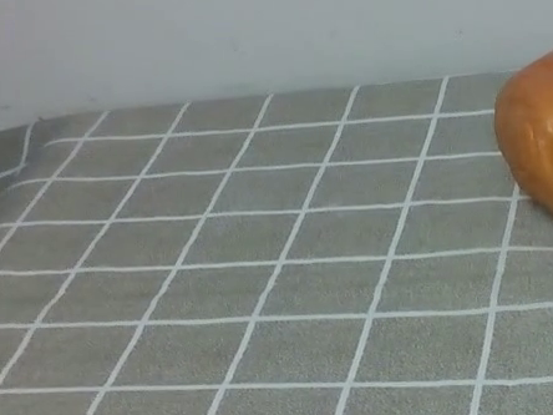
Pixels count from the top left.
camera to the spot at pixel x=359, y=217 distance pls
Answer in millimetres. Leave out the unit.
479
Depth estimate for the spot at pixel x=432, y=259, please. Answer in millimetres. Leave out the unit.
437
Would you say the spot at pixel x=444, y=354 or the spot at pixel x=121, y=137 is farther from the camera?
spot at pixel x=121, y=137
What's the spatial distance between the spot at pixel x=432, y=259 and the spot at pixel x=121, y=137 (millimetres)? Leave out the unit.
225
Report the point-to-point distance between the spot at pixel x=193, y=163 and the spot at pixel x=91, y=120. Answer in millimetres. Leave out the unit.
99
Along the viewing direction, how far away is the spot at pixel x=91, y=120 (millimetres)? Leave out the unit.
632
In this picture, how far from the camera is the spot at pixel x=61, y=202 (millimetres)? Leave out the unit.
556
